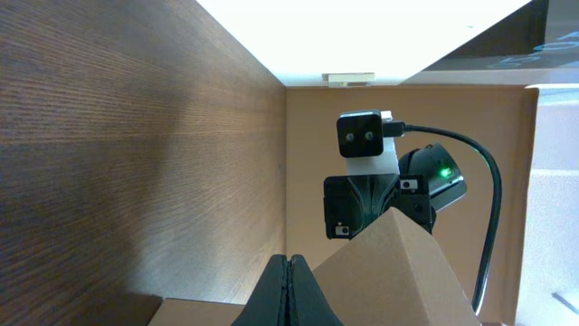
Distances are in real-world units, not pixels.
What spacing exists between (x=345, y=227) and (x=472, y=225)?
88.5 centimetres

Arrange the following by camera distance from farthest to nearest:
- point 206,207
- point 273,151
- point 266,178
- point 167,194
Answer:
point 273,151 → point 266,178 → point 206,207 → point 167,194

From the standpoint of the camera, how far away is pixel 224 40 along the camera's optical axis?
0.402 metres

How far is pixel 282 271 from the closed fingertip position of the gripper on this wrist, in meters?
0.015

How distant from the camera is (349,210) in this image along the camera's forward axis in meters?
0.289

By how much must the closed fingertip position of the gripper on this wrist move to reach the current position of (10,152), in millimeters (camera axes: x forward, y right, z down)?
(41, -130, -39)

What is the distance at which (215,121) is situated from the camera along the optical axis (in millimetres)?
376

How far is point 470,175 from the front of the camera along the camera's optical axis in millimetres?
955

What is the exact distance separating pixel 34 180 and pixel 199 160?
186 mm

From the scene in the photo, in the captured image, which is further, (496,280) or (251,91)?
(496,280)

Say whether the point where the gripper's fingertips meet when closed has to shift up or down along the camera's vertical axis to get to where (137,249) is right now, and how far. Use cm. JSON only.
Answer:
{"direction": "down", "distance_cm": 3.2}

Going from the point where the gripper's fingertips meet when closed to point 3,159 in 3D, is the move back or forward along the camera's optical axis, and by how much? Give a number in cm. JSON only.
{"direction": "forward", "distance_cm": 3.8}

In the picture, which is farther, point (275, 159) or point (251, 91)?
point (275, 159)

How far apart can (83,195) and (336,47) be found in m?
0.462

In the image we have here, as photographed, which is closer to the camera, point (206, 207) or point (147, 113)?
point (147, 113)

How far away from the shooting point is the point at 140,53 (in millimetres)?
227

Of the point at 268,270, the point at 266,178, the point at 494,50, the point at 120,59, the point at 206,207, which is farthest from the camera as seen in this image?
the point at 494,50

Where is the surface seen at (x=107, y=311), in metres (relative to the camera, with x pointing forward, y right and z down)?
(0.195, -0.124, 0.099)

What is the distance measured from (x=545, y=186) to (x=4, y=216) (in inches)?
115.53

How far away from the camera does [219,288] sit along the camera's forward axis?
39.3 cm

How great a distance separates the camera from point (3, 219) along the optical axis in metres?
0.133

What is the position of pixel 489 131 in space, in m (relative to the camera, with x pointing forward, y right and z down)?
(0.934, 0.638, -0.104)

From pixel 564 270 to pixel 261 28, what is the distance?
120.29 inches

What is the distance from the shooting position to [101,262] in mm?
191

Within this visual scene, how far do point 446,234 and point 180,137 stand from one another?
0.975m

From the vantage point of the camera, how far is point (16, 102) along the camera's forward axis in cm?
13.8

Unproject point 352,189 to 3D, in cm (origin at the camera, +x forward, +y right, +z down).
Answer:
(27.2, 5.7, 2.4)
